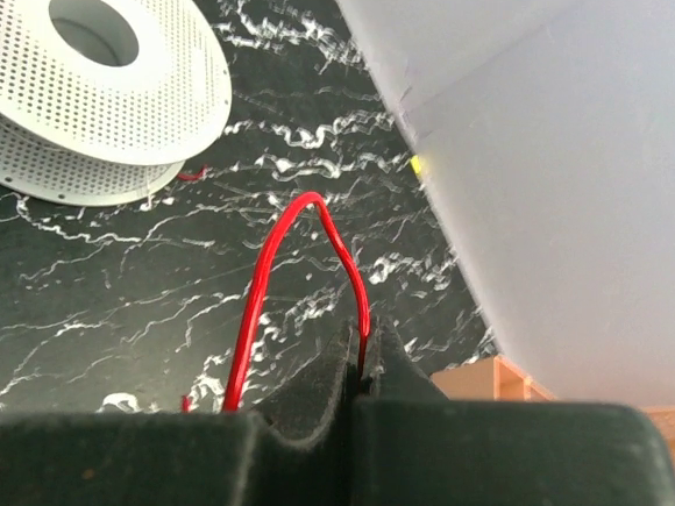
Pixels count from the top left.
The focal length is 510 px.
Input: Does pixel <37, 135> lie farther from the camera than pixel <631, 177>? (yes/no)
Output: No
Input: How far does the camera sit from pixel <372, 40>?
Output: 29.3 inches
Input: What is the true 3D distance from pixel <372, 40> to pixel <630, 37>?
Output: 13.7 inches
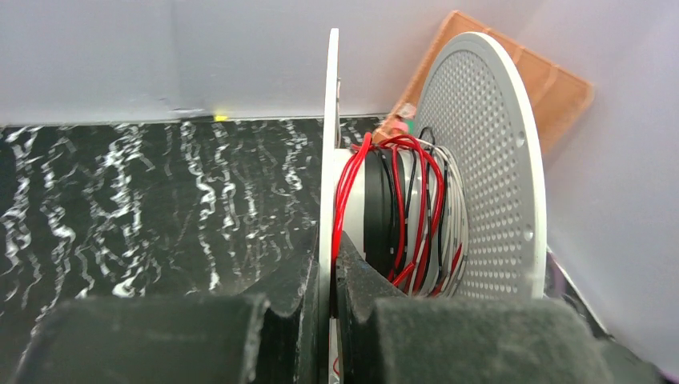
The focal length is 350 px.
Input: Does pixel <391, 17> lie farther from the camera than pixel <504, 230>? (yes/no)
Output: Yes
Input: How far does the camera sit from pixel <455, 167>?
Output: 6.2 inches
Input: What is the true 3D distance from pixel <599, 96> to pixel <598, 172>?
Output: 6.1 inches
